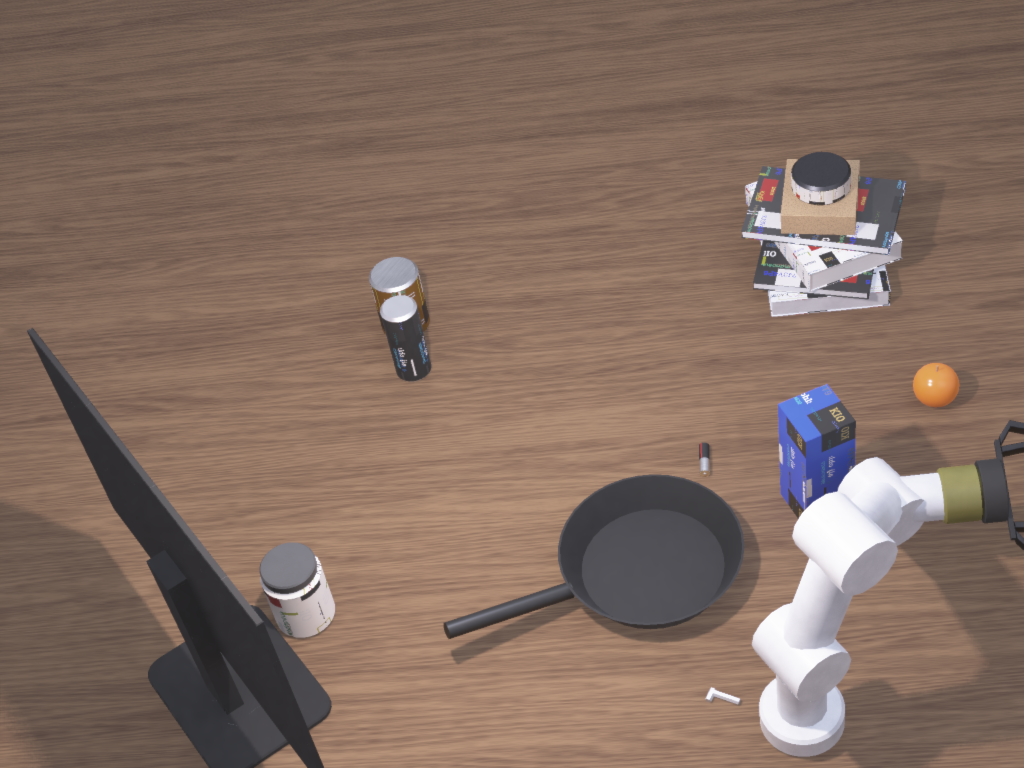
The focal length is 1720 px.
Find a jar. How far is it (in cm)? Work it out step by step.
Position in the image: (296, 590)
Edge pixels: (279, 545), (313, 634)
Span in the image = √((313 - 279)² + (634 - 545)²) = 95 px
Physical span ≈ 12.7 cm
Depth = focal length × physical span / span in the image = 1720 × 12.7 / 95 = 229.9 cm
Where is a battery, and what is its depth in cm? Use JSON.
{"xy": [704, 459], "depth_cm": 234.0}
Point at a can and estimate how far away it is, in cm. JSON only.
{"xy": [406, 338], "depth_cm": 245.8}
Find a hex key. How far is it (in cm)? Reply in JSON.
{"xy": [722, 696], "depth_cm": 209.8}
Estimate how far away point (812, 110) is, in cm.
282.1
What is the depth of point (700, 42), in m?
2.982
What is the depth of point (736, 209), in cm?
268.6
